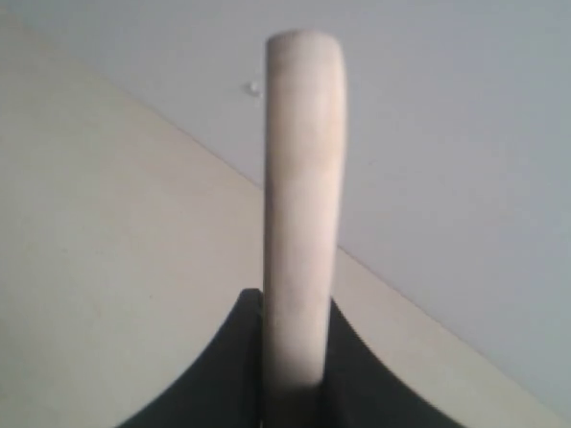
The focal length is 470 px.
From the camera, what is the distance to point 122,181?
1.886ft

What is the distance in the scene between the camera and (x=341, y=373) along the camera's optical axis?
81 mm

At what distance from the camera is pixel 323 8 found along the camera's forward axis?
1.536 ft

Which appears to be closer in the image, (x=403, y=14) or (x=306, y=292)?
(x=306, y=292)

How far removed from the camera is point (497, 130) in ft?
1.400

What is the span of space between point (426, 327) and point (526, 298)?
119 mm

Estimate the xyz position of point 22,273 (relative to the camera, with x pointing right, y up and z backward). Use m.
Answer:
(-0.241, -0.054, -0.439)

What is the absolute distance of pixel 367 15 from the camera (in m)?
0.447

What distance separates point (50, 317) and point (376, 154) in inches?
13.83

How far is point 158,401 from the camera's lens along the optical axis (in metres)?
0.073

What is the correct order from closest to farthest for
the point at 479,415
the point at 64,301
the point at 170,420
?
the point at 170,420 < the point at 64,301 < the point at 479,415

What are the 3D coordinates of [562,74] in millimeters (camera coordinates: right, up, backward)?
(222, 112, -378)

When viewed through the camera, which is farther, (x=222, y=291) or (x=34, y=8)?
(x=34, y=8)

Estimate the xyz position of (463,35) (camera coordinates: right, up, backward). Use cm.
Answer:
(15.3, 15.5, -40.6)

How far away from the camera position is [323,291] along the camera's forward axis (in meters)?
0.079

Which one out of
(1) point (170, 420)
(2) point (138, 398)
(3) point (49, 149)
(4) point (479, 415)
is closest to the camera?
(1) point (170, 420)

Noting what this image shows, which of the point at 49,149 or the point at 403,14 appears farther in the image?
the point at 49,149

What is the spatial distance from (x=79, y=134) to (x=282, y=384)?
60.9 cm

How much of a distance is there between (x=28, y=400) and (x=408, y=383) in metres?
0.346

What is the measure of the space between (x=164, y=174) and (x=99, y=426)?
32.4cm

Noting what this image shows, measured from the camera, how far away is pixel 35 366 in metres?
0.382

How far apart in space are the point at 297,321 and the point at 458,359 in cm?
52.1

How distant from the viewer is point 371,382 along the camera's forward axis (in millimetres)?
79
